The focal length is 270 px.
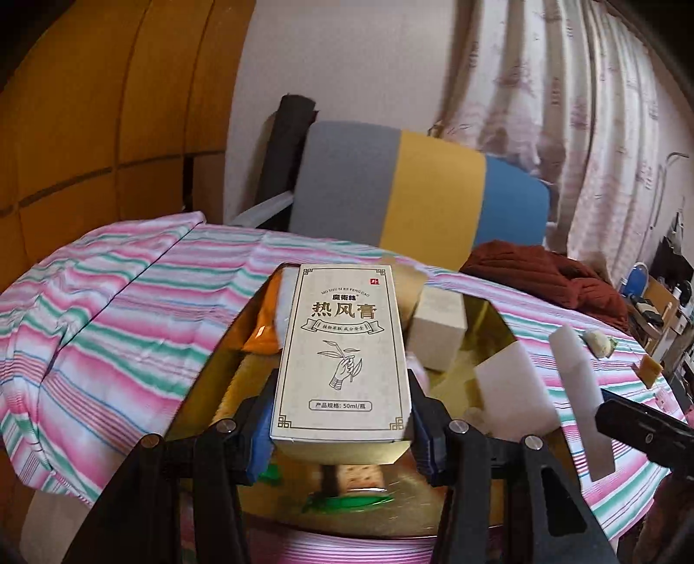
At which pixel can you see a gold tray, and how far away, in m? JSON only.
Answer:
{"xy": [485, 318], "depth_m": 0.309}

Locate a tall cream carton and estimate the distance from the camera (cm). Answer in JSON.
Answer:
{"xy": [342, 353], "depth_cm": 10.6}

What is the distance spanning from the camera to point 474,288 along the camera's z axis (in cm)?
47.0

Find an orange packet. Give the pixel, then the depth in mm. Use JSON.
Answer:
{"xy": [267, 324], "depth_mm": 239}

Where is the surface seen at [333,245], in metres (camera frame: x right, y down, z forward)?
(-0.015, -0.113, 0.519)

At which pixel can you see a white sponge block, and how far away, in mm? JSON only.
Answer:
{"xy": [512, 391], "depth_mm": 189}

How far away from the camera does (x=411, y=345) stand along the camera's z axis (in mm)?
238

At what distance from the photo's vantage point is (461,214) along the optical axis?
941mm

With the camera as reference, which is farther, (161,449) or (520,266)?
(520,266)

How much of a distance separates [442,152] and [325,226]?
0.578m

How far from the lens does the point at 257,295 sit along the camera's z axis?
0.822 ft

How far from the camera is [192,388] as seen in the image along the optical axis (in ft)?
0.480

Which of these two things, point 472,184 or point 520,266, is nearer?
point 520,266

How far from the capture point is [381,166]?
3.052ft

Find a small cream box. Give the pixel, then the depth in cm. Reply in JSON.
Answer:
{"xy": [439, 332], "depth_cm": 23.1}

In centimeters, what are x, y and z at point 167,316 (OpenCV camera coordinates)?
(-20.8, 1.6, 27.2)

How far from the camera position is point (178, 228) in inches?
18.74

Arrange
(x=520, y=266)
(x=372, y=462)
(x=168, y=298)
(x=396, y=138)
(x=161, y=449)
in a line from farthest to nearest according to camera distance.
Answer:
(x=396, y=138) > (x=520, y=266) > (x=168, y=298) > (x=372, y=462) > (x=161, y=449)

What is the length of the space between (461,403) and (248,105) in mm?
1514

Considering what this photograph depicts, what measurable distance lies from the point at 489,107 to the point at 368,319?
133.5 cm

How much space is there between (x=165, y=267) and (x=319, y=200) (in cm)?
74.8

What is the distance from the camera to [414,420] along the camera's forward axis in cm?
8.7

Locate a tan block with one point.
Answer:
(650, 368)
